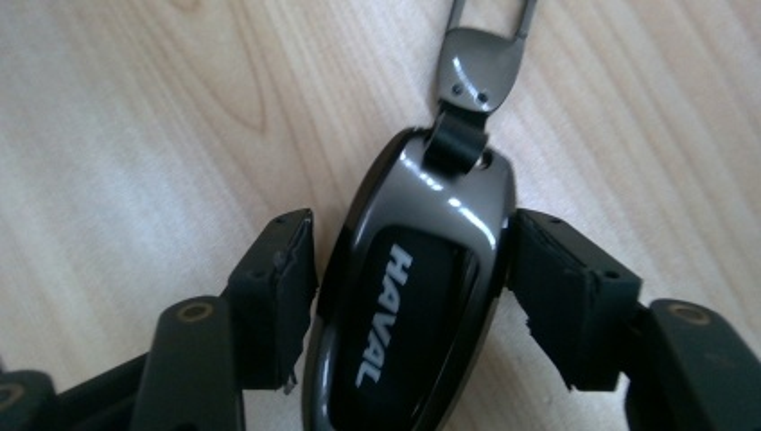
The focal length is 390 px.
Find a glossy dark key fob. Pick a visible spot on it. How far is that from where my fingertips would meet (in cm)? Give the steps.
Where the fingertips would meet: pixel (410, 237), depth ~ 11.2 cm
Glossy dark key fob: pixel (410, 290), depth ~ 9.2 cm
Ahead = object depth - fingertip depth = 9.2 - 11.2 = -2.0 cm
Right of the fingertips ~ -0.2 cm
Down from the fingertips ~ 1.1 cm
Straight-line distance = sqrt(ahead**2 + right**2 + down**2) = sqrt((-2.0)**2 + (-0.2)**2 + 1.1**2) = 2.3 cm
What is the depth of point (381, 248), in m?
0.091
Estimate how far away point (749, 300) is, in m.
0.106
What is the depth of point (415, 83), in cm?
10.8
